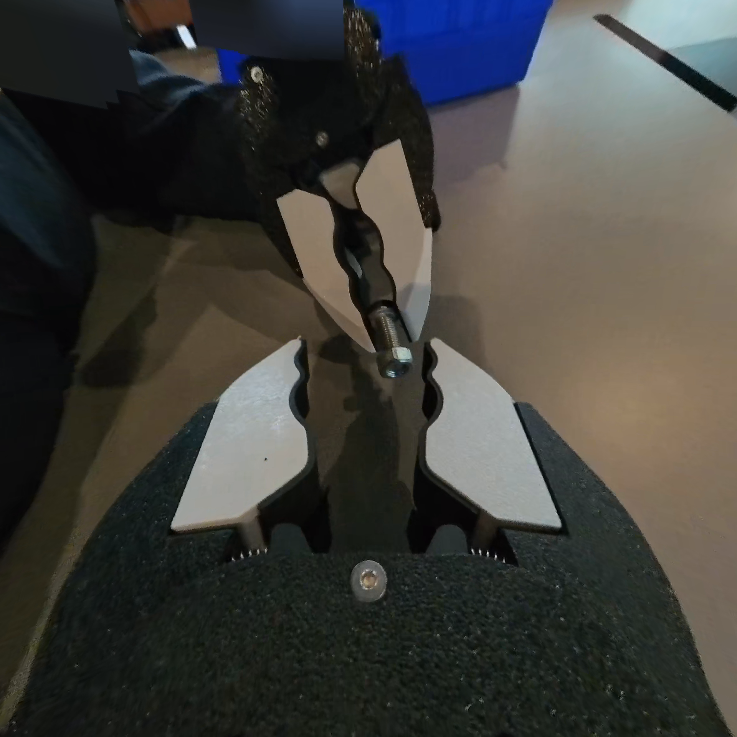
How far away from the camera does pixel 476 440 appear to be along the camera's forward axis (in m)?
0.078

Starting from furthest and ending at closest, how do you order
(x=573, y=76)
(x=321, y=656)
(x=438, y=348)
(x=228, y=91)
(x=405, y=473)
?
1. (x=573, y=76)
2. (x=228, y=91)
3. (x=405, y=473)
4. (x=438, y=348)
5. (x=321, y=656)

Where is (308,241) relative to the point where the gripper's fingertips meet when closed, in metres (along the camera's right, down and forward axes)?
(-0.030, -0.054, 0.016)

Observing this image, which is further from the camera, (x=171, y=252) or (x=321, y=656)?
(x=171, y=252)

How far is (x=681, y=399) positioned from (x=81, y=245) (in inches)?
14.58

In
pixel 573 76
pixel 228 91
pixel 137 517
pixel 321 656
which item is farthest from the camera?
pixel 573 76

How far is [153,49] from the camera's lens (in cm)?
46.2

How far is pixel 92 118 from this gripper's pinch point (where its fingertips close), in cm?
26.1

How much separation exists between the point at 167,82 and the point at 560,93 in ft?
1.123

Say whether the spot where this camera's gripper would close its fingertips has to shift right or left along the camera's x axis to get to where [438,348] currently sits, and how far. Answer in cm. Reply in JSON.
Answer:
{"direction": "right", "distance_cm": 2.7}

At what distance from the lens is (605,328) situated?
0.575 feet

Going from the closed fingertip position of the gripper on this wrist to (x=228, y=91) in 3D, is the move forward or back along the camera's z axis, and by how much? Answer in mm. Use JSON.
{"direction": "forward", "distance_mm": 68}

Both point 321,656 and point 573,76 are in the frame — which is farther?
point 573,76

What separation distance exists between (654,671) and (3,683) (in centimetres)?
22.3

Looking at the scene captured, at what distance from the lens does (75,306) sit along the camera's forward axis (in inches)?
8.09

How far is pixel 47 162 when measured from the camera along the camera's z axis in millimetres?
196

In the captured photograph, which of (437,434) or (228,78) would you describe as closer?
(437,434)

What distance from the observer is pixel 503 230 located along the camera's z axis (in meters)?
0.219

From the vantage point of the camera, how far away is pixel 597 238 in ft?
0.682

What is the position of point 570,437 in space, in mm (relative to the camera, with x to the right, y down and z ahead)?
(98, 33, 150)

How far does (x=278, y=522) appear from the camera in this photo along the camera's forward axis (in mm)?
66

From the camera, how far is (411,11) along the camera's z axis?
0.785ft

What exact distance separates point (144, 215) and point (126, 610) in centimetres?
32.0

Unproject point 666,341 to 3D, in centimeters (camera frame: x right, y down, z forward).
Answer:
(16.2, -1.5, 16.8)

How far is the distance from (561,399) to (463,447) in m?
0.112

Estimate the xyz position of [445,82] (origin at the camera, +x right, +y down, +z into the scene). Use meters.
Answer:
(0.072, -0.269, 0.291)

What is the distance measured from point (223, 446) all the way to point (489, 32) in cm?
38.8
